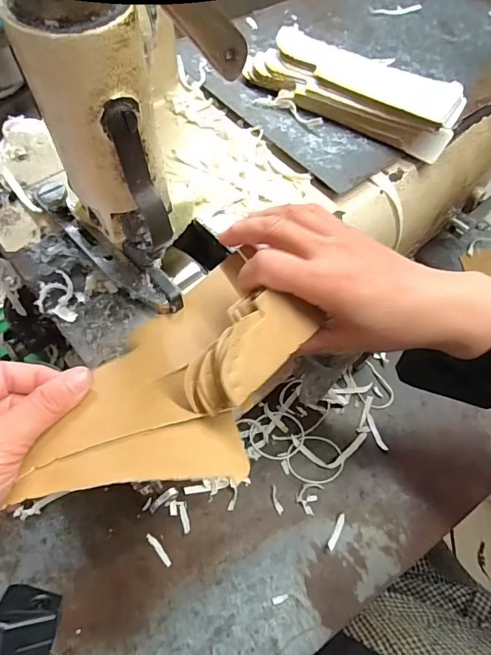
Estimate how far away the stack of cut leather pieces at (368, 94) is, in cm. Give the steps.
Opposite edges: (247, 58), (453, 134)
True size ≈ 19.2 cm
Size in the image = √((453 − 247)² + (134 − 58)²) = 220 px
Focal length ≈ 420 px
Distance = focal length × true size ÷ size in the image = 420 × 19.2 ÷ 220 = 36.7 cm
